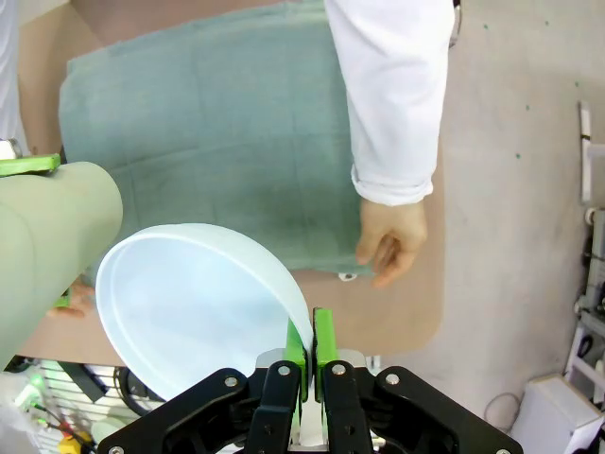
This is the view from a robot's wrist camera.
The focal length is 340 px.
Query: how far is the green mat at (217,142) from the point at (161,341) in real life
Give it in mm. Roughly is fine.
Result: 295 mm.
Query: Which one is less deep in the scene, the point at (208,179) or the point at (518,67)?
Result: The point at (208,179).
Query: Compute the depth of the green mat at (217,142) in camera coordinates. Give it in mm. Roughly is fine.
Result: 407 mm.
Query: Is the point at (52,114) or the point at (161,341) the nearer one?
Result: The point at (161,341).
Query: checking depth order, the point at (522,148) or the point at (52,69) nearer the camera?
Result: The point at (52,69).
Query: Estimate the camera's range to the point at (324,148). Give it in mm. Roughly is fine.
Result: 410 mm.
